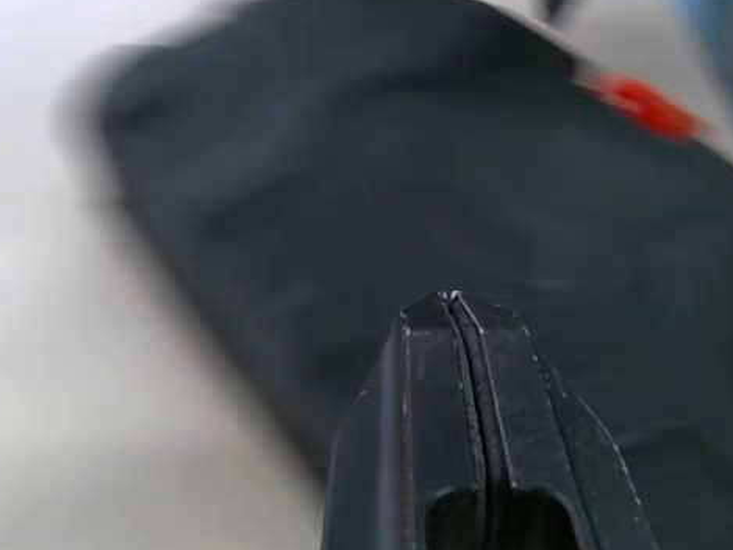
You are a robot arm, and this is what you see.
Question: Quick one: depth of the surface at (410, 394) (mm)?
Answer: 66 mm

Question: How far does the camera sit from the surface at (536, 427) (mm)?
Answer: 63 mm

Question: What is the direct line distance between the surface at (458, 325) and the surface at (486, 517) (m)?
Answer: 0.027 m

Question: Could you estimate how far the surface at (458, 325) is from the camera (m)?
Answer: 0.078 m

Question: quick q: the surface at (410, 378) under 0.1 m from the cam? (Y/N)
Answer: Y

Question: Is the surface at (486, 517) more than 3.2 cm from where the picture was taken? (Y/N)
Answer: Y

